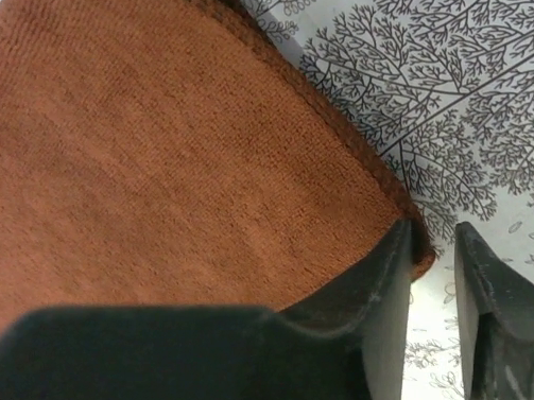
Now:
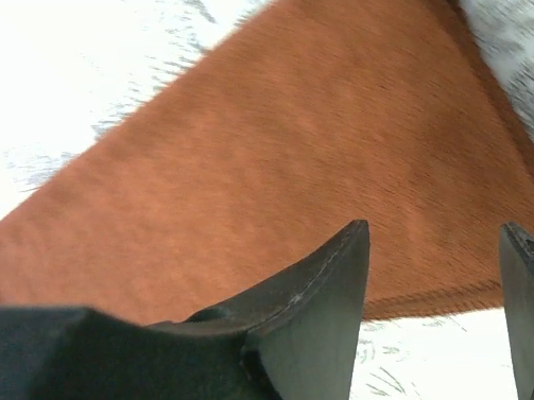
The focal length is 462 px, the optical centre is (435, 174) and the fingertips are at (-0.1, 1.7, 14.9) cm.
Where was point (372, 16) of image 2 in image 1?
[117, 15]
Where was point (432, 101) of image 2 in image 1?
[228, 100]
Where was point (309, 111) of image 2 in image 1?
[98, 141]
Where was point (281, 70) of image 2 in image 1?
[44, 99]
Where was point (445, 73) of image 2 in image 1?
[230, 66]
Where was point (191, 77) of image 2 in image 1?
out of view
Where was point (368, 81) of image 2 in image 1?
[151, 91]
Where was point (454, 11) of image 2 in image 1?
out of view
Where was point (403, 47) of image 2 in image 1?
[173, 44]
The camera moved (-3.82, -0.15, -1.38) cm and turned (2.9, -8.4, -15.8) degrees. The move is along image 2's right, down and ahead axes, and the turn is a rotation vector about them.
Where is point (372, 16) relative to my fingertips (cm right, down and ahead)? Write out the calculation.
In image 1: (117, 15)
Lens distortion: small
Corrected for the turn = (117, 15) rotated by (-2.9, 8.4, 15.8) degrees = (258, -13)
Shift in x = 258 - 372 = -114 px
Pixels from centre = 258 - 435 = -177 px
Depth = (focal length × move right - pixels from centre × move ahead) / shift = (462 × (-3.82) - (-177) × (-1.38)) / (-114) = (-1764.84 - 244.26) / (-114) = -2009.1 / (-114) = 17.6 cm
Right of the camera = (x - centre x) × depth / focal length = (372 - 435) × 17.6 / 462 = -2.4 cm
Down from the camera = (y - centre y) × depth / focal length = (16 - 174) × 17.6 / 462 = -6.0 cm
Offset = (right, down, depth) - fingertips = (-2.4, -6.0, 17.6) - (-0.1, 1.7, 14.9) = (-2.3, -7.7, 2.7) cm
Would closing now pinch that exact spot? no
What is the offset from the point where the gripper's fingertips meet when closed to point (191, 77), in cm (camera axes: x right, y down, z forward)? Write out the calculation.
In image 1: out of view, so can't triangulate
Depth ≈ 21.6 cm
Right of the camera = (x - centre x) × depth / focal length = (191 - 435) × 21.6 / 462 = -11.4 cm
Down from the camera = (y - centre y) × depth / focal length = (77 - 174) × 21.6 / 462 = -4.5 cm
Offset = (right, down, depth) - fingertips = (-11.4, -4.5, 21.6) - (-0.1, 1.7, 14.9) = (-11.3, -6.2, 6.7) cm
Would closing now pinch that exact spot? no
